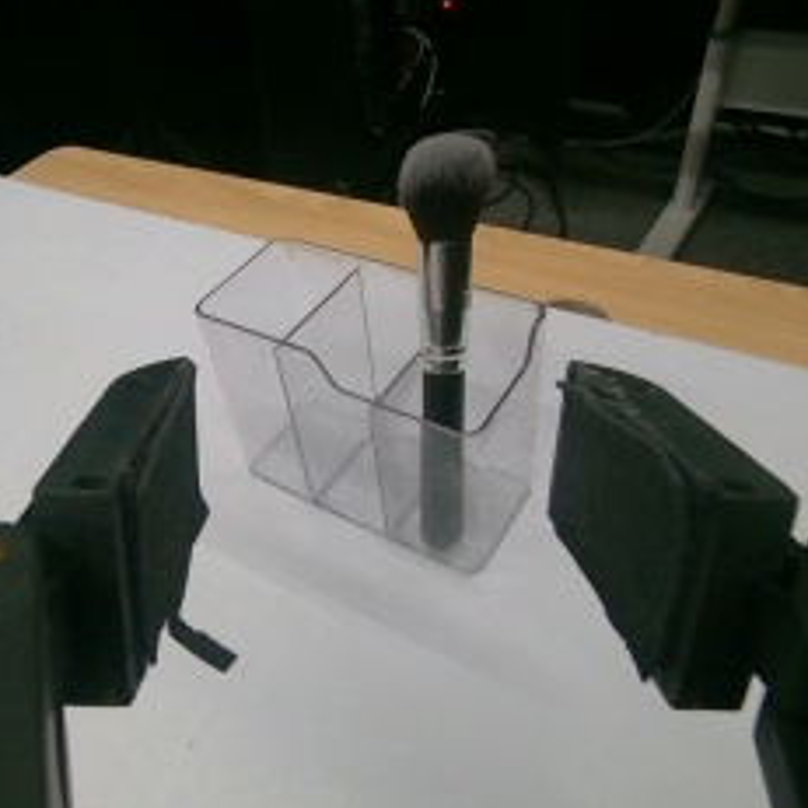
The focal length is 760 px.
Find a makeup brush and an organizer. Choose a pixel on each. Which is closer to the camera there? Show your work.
Makeup brush: at (445, 183), depth ≈ 26.1 cm
Organizer: at (309, 320), depth ≈ 30.5 cm
Compare the depths: 26.1 < 30.5
Closer: makeup brush
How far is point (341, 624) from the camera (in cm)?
31.1
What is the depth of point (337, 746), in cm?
27.6
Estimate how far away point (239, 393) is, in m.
0.331
